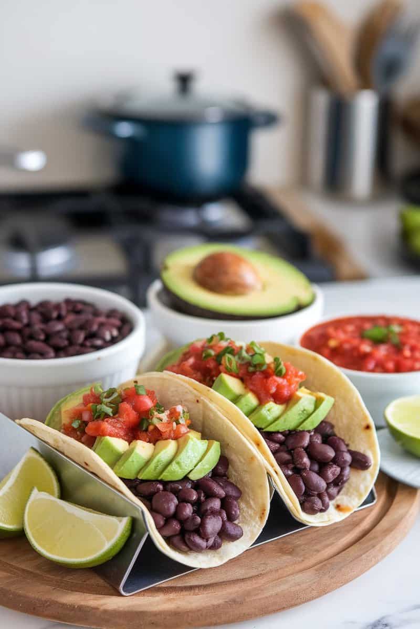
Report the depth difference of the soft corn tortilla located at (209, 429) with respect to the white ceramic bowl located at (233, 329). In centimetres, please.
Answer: -11.9 cm.
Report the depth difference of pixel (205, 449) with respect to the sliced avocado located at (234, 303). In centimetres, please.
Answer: -15.3 cm.
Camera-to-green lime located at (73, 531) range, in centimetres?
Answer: 71.8 cm.
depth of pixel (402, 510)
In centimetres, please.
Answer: 77.4 cm.
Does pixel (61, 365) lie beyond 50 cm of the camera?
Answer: Yes.
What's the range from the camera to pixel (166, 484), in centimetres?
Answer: 72.2 cm.
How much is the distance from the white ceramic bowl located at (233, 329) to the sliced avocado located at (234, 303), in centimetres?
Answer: 2.4 cm.
